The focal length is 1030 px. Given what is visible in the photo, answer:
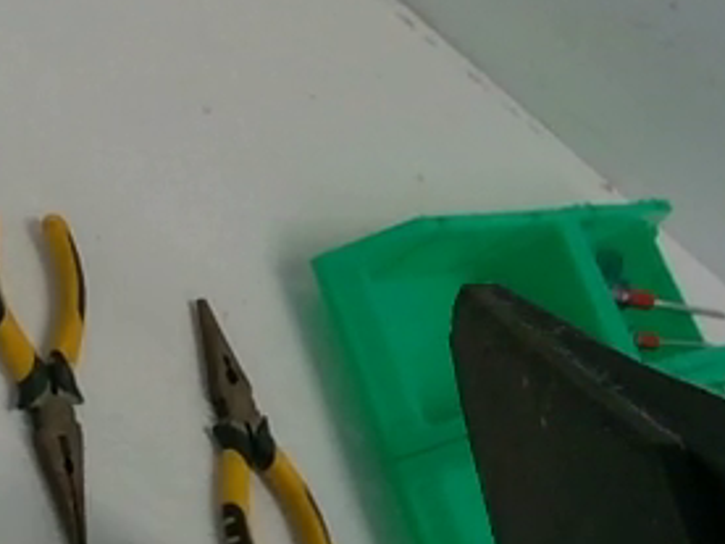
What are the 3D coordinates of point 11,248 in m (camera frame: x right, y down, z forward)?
(-0.172, -0.011, 0.487)

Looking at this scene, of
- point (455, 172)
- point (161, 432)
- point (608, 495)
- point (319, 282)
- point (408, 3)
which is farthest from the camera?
point (408, 3)

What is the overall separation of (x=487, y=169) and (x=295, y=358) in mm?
279

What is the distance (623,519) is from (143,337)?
1.447ft

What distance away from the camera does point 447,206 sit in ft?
2.440

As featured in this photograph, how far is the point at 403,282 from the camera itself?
0.672 metres

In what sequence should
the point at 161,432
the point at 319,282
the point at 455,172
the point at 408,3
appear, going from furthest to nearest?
the point at 408,3
the point at 455,172
the point at 319,282
the point at 161,432

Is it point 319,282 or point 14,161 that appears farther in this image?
point 319,282

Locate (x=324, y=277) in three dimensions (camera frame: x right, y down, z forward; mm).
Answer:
(-23, 2, 589)

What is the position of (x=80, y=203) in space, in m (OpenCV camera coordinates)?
(-0.149, -0.036, 0.527)

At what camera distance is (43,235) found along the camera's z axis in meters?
0.500

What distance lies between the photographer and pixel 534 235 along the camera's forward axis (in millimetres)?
677

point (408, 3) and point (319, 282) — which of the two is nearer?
point (319, 282)

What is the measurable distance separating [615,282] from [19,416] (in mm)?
499

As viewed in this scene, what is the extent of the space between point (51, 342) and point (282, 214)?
191 millimetres

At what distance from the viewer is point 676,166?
89.0 centimetres

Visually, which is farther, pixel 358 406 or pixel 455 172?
pixel 455 172

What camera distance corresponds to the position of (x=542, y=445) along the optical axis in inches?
4.75

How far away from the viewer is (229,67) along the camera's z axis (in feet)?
2.138

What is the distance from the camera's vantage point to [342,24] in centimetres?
75.3

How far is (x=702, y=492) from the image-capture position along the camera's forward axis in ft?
0.283

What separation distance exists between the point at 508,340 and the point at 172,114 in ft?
1.628

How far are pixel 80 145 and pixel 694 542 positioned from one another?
19.57 inches
